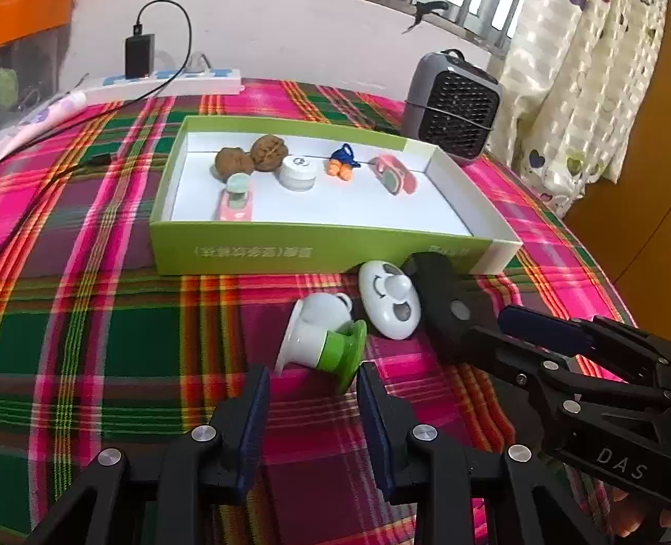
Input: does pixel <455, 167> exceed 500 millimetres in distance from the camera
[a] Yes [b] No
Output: [b]
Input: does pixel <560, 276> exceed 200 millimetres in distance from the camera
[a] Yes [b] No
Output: [a]
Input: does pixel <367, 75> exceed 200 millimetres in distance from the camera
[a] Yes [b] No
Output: [a]
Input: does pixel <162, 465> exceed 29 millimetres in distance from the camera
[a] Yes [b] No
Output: [a]
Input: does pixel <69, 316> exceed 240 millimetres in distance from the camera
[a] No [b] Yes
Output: [a]
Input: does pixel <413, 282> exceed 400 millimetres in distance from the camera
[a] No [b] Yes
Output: [a]
